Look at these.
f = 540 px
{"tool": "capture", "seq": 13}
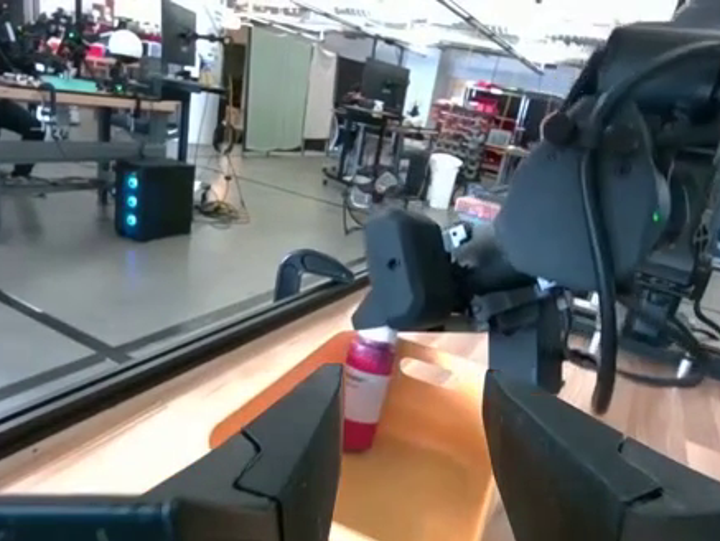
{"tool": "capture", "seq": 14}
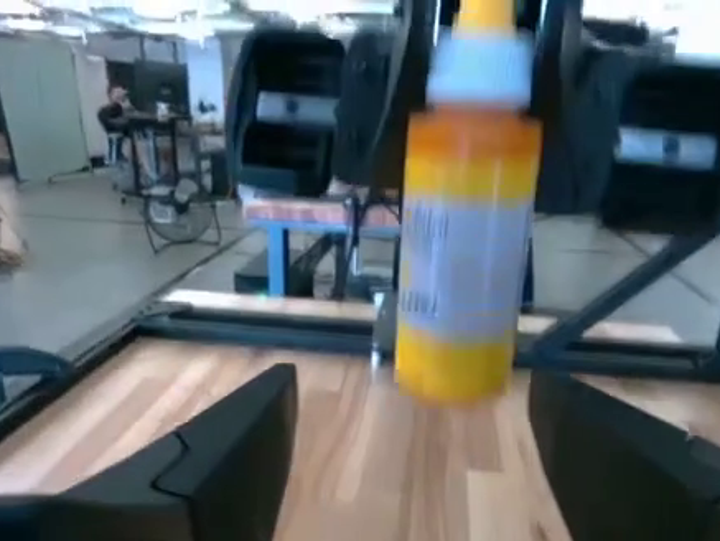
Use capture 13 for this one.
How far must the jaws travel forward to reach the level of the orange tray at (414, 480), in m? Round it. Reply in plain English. 0.22 m more.
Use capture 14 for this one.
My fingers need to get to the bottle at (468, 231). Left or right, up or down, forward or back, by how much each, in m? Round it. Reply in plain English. The bottle at (468, 231) is 0.01 m right, 0.03 m up and 0.04 m forward.
